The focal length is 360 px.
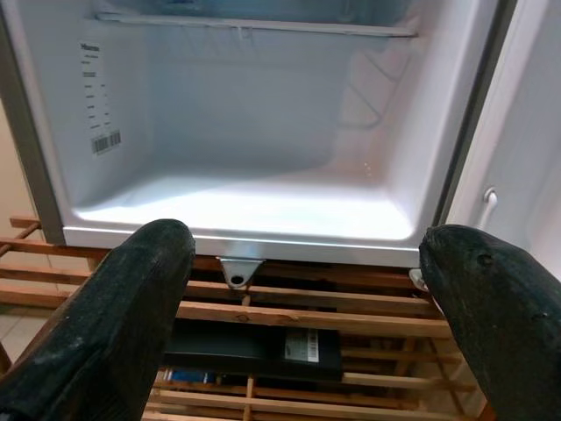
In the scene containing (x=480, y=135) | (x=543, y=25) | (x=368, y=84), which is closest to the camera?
(x=543, y=25)

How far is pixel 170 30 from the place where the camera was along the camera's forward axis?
0.453 metres

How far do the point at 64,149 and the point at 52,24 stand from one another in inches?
4.39

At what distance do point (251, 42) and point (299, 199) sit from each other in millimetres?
212

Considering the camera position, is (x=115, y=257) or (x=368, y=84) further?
(x=368, y=84)

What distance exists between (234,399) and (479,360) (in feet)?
1.449

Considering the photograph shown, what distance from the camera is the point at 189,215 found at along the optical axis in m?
0.396

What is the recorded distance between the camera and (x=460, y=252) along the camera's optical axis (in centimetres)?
8.2

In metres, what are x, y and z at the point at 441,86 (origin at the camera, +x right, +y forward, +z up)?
(0.143, 0.320, 0.107)

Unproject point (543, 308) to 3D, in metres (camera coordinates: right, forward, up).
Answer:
(0.045, 0.061, -0.018)

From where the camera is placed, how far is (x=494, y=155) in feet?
0.750

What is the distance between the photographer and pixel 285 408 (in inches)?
17.43

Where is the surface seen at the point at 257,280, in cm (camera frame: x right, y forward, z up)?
(-2.5, 37.6, -7.9)

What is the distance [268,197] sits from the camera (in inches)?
17.43

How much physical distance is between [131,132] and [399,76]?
34.5 cm

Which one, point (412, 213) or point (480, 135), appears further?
point (412, 213)

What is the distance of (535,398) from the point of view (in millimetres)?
62

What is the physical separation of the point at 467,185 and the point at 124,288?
9.81 inches

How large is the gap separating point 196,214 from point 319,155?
0.716 ft

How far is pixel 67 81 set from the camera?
343 millimetres

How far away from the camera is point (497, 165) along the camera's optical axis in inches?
9.05

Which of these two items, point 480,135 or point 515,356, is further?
point 480,135

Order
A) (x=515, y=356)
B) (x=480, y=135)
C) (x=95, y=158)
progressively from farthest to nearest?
(x=95, y=158)
(x=480, y=135)
(x=515, y=356)
